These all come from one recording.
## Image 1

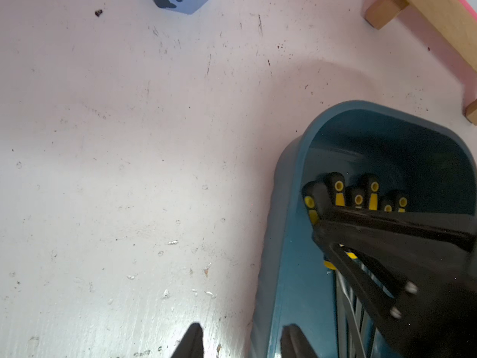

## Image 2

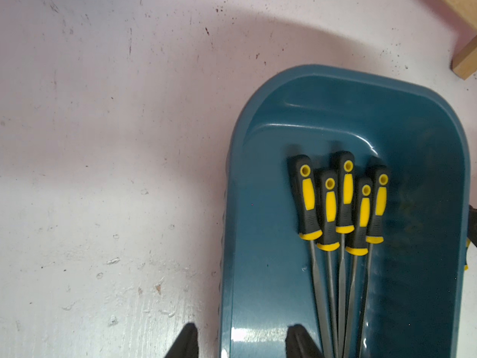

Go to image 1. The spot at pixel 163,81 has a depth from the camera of 19.6 cm.
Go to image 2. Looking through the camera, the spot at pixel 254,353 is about 19.1 cm away.
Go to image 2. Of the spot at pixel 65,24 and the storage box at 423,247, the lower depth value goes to the spot at pixel 65,24.
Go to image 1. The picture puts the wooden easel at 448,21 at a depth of 21.0 cm.
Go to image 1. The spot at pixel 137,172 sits 18.9 cm from the camera.
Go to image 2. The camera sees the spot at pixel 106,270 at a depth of 16.4 cm.
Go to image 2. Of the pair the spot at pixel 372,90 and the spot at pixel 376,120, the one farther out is the spot at pixel 376,120.
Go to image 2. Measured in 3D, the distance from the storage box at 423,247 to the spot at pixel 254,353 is 14.8 cm.
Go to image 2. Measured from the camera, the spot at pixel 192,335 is 8.4 cm away.
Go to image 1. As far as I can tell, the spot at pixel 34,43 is 17.6 cm from the camera.
